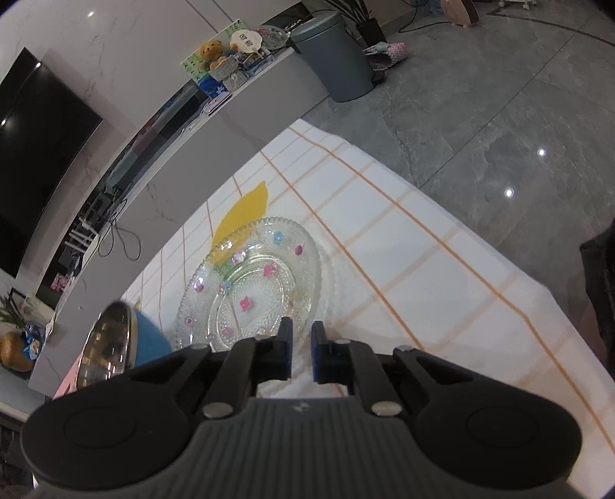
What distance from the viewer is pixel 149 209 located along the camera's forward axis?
1251mm

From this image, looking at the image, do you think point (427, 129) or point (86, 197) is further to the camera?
point (86, 197)

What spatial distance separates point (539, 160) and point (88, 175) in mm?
1932

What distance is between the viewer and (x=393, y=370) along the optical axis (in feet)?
0.264

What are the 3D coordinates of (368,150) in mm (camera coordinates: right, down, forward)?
(220, -363, 905)

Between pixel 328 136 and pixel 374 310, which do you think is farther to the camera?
pixel 328 136

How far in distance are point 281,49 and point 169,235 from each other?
1.116 m

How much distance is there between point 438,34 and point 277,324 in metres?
1.796

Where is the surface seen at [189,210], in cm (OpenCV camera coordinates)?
(-56.4, -24.0, 134.5)

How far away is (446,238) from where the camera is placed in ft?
0.519

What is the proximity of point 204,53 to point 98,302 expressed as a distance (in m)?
1.478

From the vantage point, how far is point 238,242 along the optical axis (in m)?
0.224

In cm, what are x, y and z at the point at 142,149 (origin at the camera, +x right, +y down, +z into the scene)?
(-86.7, -59.1, 131.0)

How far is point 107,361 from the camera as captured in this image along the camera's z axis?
0.713 ft

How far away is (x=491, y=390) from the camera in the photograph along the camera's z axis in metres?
0.056

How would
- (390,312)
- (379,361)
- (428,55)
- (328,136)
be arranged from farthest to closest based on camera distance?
1. (428,55)
2. (328,136)
3. (390,312)
4. (379,361)

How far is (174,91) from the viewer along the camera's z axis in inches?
47.01

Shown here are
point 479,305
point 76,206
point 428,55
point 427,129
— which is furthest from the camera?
point 76,206

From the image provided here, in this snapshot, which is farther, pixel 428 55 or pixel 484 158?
pixel 428 55

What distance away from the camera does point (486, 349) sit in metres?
0.113

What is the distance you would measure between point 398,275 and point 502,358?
0.258 ft

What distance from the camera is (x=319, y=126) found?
1169 millimetres

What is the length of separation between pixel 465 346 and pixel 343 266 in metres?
0.095
